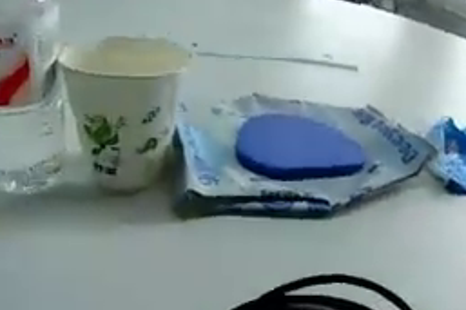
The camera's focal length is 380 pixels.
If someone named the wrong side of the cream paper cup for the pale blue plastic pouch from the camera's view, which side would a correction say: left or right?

Right.

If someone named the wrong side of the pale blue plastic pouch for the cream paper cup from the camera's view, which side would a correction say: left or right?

Left.

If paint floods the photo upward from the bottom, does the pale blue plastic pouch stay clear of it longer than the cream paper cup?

No.

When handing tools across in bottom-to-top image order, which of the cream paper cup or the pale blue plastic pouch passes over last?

The cream paper cup.

